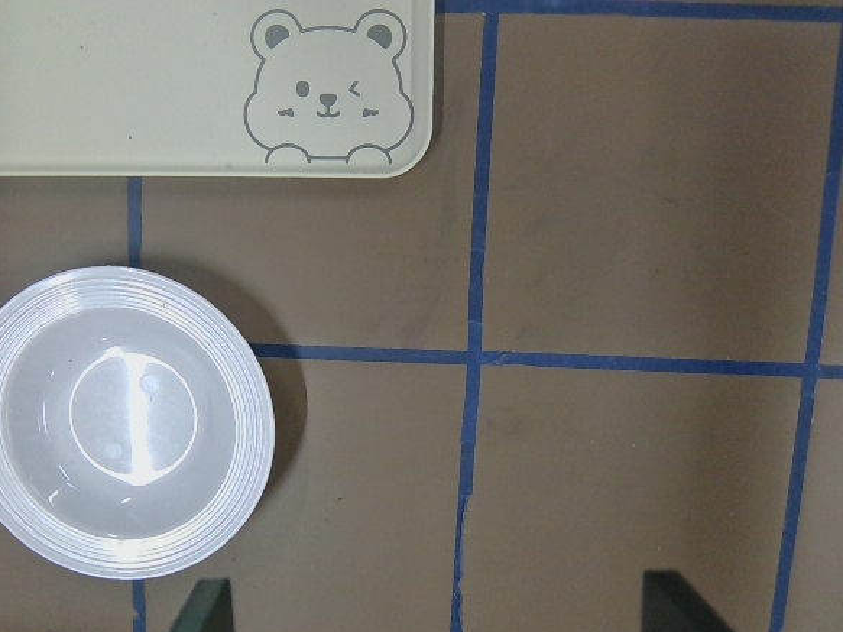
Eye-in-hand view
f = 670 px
the plate @ column 117, row 420 forward distance from tips along the gripper's pointing direction: 33.0 cm
sideways move to the plate @ column 117, row 420: 20.7 cm to the left
